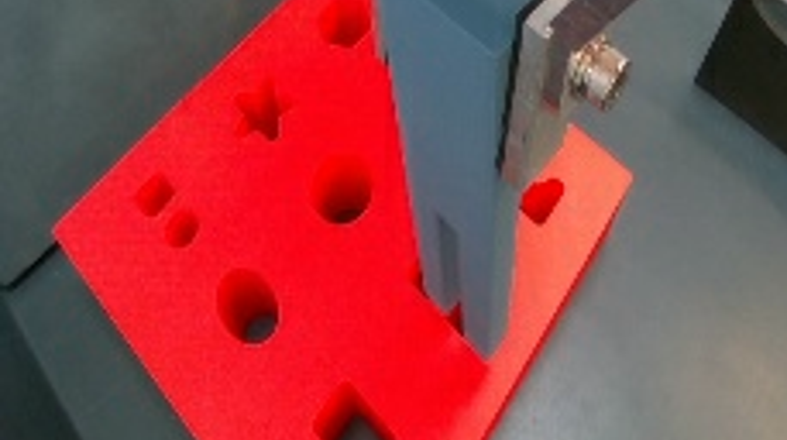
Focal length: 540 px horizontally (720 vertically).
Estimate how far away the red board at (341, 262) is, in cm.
27.2
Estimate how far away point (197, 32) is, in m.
0.366
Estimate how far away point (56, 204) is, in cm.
33.0
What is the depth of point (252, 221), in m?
0.290
